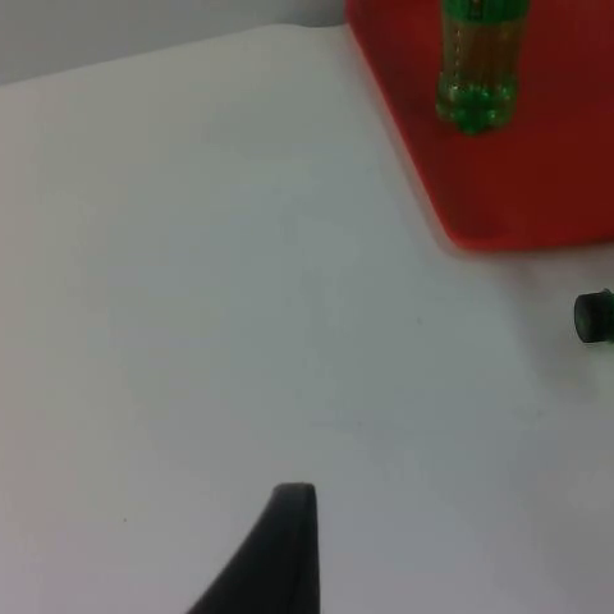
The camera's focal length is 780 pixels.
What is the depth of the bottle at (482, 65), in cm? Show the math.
Real size ≈ 5.4 cm
Opposite edges: (442, 64), (515, 67)
Size in pixels = √((515 - 442)² + (67 - 64)²) = 73 px
Depth = focal length · real size / size in pixels = 780 · 5.4 / 73 = 57.7 cm
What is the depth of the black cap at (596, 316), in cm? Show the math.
Real size ≈ 2.8 cm
Opposite edges: (596, 293), (596, 342)
Size in pixels = 342 - 293 = 49 px
Depth = focal length · real size / size in pixels = 780 · 2.8 / 49 = 44.6 cm
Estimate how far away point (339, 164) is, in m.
0.61
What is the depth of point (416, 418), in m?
0.46
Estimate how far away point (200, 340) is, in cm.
50.7
